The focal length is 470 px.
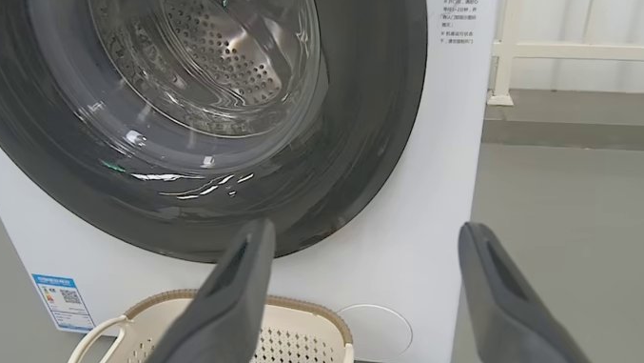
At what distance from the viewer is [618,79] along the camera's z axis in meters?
1.225

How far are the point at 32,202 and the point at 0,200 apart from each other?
0.046 m

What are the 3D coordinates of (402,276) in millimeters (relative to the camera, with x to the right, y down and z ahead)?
(90, 105, 526)

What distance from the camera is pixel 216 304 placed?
85 mm

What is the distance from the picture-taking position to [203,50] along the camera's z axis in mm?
497

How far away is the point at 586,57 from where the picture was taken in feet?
3.643

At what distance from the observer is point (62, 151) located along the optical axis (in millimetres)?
490

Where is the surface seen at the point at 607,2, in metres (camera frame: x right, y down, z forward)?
(0.689, -0.432, 1.067)

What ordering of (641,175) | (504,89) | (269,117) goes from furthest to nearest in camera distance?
1. (504,89)
2. (641,175)
3. (269,117)

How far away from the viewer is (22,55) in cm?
46.6

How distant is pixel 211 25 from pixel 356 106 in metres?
0.188

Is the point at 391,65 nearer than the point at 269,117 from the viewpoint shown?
Yes

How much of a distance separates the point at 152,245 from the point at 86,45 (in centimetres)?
22.2

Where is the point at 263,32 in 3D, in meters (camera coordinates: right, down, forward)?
(-0.058, -0.147, 0.461)

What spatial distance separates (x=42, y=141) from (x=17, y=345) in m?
0.381

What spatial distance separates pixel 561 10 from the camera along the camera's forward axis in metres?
1.102

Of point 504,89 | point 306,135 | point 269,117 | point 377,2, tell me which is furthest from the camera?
point 504,89

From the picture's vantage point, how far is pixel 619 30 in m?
1.091

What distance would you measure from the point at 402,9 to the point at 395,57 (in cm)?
3.8

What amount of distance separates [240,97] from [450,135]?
22.6 centimetres

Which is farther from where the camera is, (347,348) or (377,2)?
(347,348)

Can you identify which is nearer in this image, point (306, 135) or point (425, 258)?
point (306, 135)

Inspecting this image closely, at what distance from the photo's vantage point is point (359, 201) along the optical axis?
435mm
